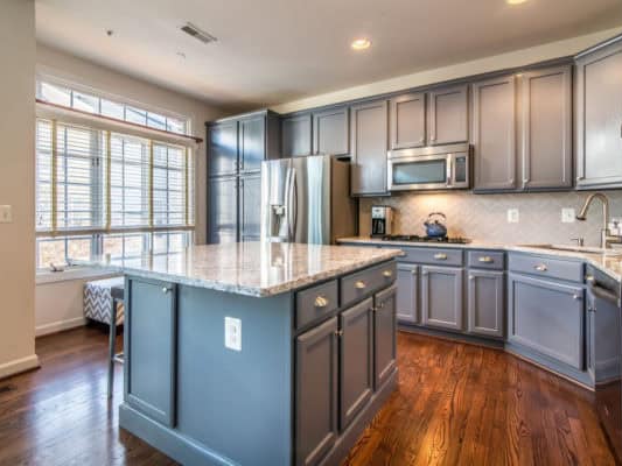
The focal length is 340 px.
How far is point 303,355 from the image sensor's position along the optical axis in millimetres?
1316

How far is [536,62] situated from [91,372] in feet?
14.5

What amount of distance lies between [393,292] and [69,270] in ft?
10.7

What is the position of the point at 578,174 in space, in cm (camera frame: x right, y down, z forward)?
(214, -47, 274)

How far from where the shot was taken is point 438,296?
3.15 metres

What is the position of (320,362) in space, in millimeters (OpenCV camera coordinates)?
(39, 543, 1434)

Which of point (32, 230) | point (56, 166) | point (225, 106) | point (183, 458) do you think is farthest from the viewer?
point (225, 106)

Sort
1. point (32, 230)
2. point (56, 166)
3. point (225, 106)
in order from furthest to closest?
point (225, 106) → point (56, 166) → point (32, 230)

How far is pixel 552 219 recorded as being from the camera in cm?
313

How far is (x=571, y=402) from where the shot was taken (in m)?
2.10

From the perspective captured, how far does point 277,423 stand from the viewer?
4.21ft

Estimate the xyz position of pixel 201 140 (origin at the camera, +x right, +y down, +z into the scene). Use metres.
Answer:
(-1.49, -1.26, 4.67)

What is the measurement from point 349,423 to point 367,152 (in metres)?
2.88

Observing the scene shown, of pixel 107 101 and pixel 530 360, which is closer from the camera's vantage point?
pixel 530 360

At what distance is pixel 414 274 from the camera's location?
10.6 feet

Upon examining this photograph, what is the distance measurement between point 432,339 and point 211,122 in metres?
3.90

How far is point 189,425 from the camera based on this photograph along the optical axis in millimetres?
1554

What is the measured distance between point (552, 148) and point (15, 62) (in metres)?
4.19

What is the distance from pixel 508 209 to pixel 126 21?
377cm

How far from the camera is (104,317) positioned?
11.1 feet

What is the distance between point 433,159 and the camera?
3.40 m

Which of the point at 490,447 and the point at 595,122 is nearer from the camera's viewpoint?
the point at 490,447

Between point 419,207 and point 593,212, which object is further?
point 419,207
